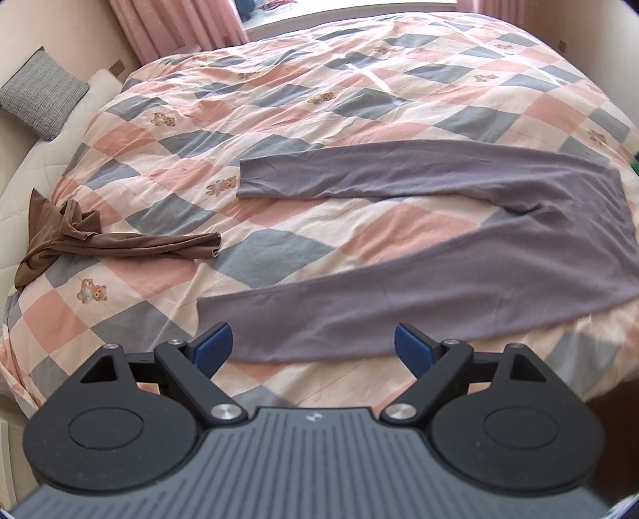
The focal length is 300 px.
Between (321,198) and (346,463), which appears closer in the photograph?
(346,463)

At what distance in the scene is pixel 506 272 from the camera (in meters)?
0.376

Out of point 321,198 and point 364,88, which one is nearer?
point 321,198

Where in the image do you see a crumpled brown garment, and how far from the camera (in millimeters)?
(80, 240), 461 millimeters

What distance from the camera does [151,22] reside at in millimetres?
1246

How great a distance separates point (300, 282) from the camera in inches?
17.47

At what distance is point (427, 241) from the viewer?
44.2cm

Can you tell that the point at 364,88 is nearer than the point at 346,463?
No

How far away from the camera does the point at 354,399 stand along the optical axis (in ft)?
1.167

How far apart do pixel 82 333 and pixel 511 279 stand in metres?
0.738

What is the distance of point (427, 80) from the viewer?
27.08 inches

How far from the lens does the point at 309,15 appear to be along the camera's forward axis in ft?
4.708

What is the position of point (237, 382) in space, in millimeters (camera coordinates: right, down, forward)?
(-113, 190, 396)

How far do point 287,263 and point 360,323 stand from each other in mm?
151

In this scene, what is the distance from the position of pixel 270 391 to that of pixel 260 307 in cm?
12.6

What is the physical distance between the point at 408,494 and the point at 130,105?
3.352 feet

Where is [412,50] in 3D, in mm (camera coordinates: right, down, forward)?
(333, -693, 806)

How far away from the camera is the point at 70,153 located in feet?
2.699
